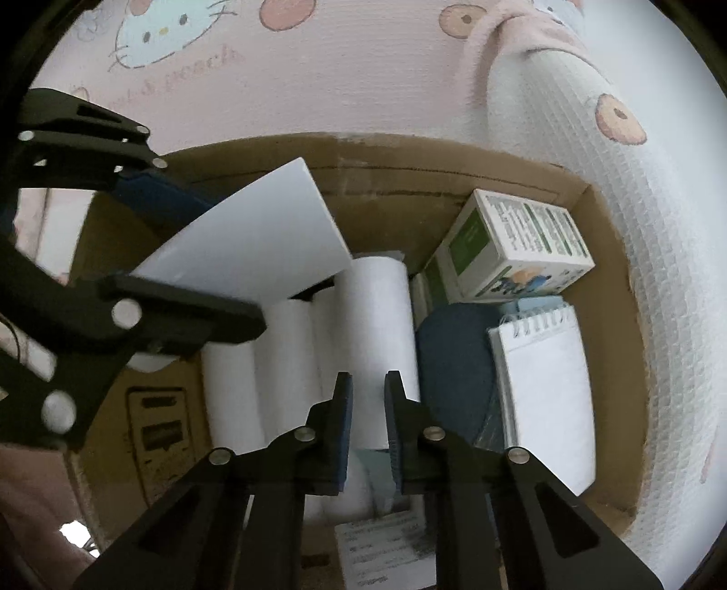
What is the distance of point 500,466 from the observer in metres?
0.065

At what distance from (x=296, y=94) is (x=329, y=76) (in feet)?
0.175

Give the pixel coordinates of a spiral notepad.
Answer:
(541, 390)

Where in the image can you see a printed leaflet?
[386, 549]

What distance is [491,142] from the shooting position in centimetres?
30.5

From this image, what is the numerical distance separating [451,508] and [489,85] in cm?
42.2

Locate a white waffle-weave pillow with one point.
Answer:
(636, 227)

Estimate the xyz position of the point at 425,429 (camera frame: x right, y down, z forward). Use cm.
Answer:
(2.0, 4.0, 8.1)

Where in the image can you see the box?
(386,164)

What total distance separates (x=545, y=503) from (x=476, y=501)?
2.5 centimetres

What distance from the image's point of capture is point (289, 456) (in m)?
0.070

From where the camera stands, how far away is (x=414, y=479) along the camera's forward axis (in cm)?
6.5

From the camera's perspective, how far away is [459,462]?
65 millimetres

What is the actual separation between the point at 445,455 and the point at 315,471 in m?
0.037

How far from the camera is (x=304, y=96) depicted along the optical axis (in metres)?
0.308

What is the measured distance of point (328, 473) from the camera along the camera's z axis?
6.8cm

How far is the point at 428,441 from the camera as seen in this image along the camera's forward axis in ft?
0.249

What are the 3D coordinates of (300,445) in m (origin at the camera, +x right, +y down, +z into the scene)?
(-0.019, 0.042, 0.075)

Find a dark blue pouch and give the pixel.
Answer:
(455, 363)

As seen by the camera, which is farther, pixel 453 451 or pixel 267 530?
pixel 453 451

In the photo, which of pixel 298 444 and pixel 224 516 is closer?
pixel 224 516
